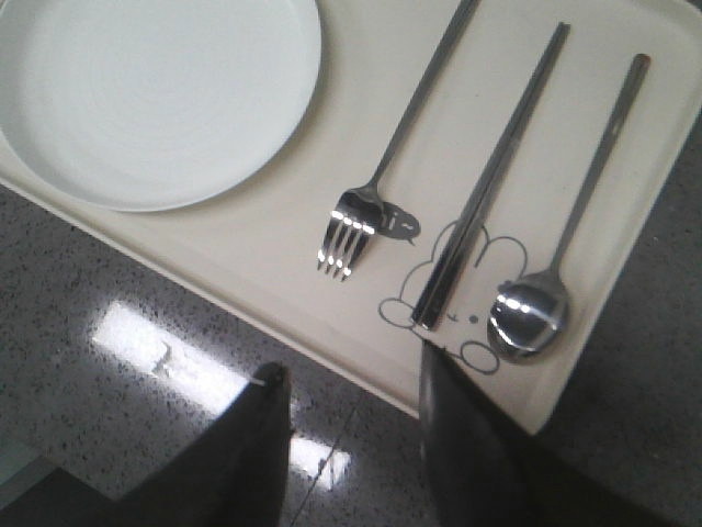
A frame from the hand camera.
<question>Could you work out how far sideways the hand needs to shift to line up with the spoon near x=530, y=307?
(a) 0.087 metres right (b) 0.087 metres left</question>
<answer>(a)</answer>
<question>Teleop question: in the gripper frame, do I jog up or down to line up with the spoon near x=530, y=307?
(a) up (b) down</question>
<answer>(b)</answer>
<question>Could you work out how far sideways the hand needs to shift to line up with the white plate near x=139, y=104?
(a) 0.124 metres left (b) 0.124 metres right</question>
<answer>(a)</answer>
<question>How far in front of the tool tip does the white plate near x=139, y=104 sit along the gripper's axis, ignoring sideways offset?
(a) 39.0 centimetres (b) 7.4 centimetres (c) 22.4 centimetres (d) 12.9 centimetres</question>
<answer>(c)</answer>
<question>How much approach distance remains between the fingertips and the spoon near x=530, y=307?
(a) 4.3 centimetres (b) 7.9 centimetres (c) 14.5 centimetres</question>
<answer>(c)</answer>
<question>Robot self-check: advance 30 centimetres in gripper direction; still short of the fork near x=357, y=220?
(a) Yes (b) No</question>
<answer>(b)</answer>
